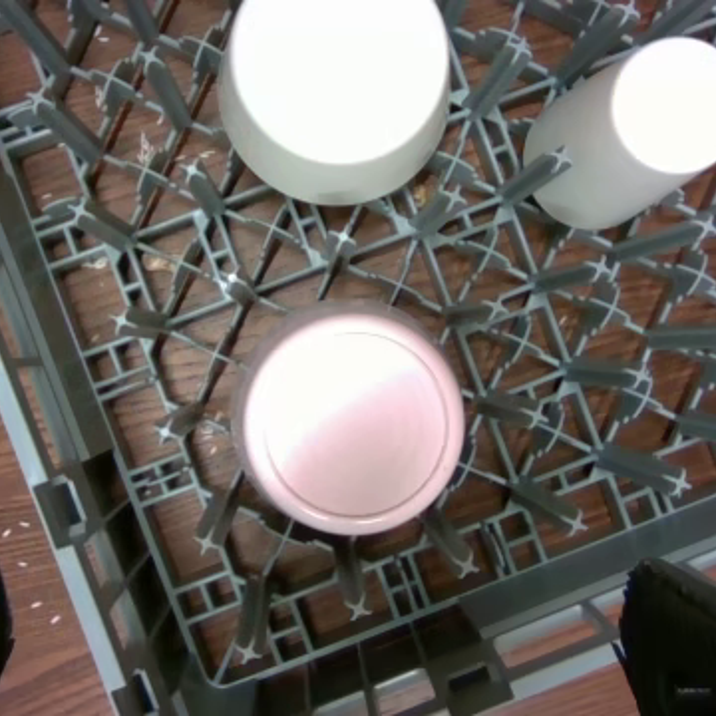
To drag the white cup toward the middle of the image, which side of it do you hold, right or left?

left

Imagine wiping the image blank with a sideways stroke beginning at the left border. Does the white cup vanish ahead of the centre point?

no

